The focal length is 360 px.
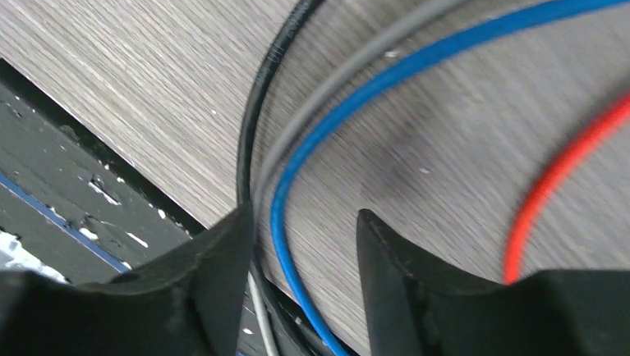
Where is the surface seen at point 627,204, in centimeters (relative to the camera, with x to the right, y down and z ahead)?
(12.0, 1.0, 13.6)

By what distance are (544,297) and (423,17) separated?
108 millimetres

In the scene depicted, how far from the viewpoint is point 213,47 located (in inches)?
5.50

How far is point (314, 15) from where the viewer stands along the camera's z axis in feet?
0.413

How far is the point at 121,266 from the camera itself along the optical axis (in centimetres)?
22.1

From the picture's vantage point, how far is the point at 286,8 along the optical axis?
0.127 metres

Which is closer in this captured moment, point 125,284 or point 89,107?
point 125,284

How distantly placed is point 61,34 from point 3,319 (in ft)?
0.533

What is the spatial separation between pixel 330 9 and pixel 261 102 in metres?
0.045

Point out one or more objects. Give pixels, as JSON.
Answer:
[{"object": "blue cable", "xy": [278, 222]}, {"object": "black cable", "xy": [246, 164]}]

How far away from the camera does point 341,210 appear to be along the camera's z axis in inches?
6.54

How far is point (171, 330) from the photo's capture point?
0.205 ft

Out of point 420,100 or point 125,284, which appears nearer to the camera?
point 125,284

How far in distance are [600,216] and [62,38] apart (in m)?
0.237

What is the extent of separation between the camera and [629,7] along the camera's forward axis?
0.107 meters

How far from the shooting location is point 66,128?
178mm

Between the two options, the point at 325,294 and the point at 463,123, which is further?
the point at 325,294

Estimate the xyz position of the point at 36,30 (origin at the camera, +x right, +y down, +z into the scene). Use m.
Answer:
(-0.123, -0.065, 0.153)
